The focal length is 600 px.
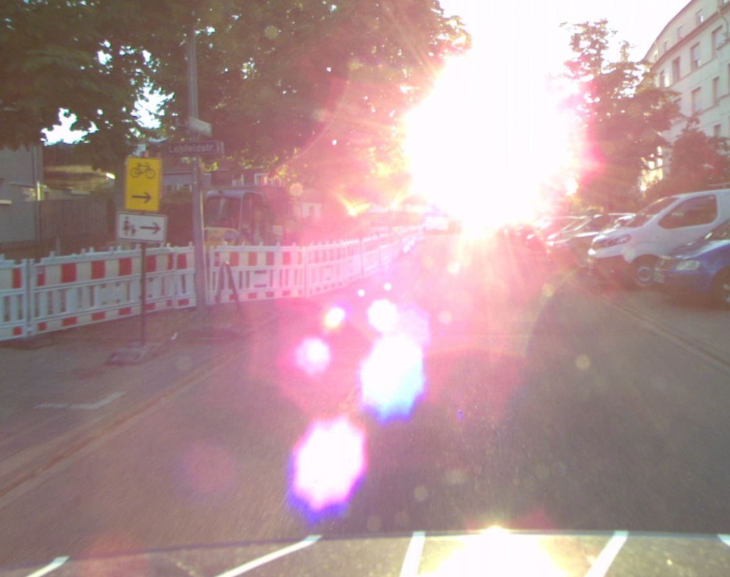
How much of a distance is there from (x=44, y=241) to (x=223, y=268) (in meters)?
9.97

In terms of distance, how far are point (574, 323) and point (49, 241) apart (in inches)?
598

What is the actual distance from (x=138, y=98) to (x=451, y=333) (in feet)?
22.4

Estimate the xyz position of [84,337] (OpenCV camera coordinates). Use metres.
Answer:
(-3.82, 0.64, 8.81)

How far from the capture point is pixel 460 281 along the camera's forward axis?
579 inches

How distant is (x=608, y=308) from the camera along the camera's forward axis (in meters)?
10.1

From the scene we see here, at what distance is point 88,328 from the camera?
28.3ft

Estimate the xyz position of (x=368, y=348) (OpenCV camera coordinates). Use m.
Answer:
(0.09, 0.77, 8.00)

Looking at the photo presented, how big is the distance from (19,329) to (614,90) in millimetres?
17621

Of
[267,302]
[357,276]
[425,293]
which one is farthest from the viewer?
[357,276]

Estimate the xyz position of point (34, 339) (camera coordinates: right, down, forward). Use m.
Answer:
(-4.11, 0.61, 8.08)

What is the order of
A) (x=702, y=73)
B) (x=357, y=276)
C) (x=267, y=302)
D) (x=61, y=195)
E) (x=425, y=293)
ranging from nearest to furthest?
1. (x=267, y=302)
2. (x=425, y=293)
3. (x=357, y=276)
4. (x=61, y=195)
5. (x=702, y=73)

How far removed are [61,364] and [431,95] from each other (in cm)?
1976

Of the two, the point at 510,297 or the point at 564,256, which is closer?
the point at 510,297

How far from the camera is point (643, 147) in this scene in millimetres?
16047

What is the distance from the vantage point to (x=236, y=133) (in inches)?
849

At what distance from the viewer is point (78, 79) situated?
7109 mm

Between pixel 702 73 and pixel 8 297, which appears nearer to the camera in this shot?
pixel 8 297

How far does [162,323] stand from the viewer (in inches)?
375

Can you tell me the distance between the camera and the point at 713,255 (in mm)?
8468

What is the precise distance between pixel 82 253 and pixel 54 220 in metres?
2.20

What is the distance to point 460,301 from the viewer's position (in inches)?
449

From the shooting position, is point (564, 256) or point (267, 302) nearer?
point (267, 302)
